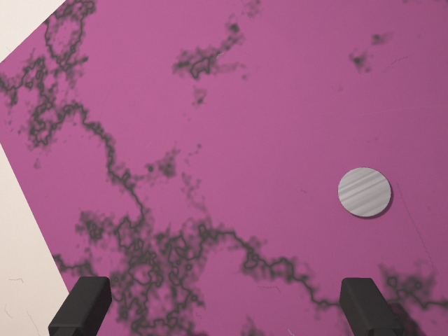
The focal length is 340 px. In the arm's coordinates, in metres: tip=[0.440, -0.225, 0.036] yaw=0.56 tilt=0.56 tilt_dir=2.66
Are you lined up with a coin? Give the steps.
Coin: pixel (364, 192)
Going straight down, the gripper lands at: (246, 276)
Offset right in the image ≈ 0.047 m
Offset up in the image ≈ 0.034 m
Image right, in the arm's axes = (cos(yaw), sin(yaw)) = (cos(0.56), sin(0.56)) = (0.847, 0.531)
Image up, in the arm's axes = (-sin(yaw), cos(yaw)) = (-0.531, 0.847)
Move = offset right × image right + offset up × image up = 0.047 × (0.847, 0.531) + 0.034 × (-0.531, 0.847) = (0.022, 0.054) m
Target = tip + move = (0.440, -0.225) + (0.022, 0.054) = (0.462, -0.171) m
Distance to move = √(0.022² + 0.054²) = 0.058 m
Lined up (within 0.02 m)? 0.058 ≥ 0.02, so no
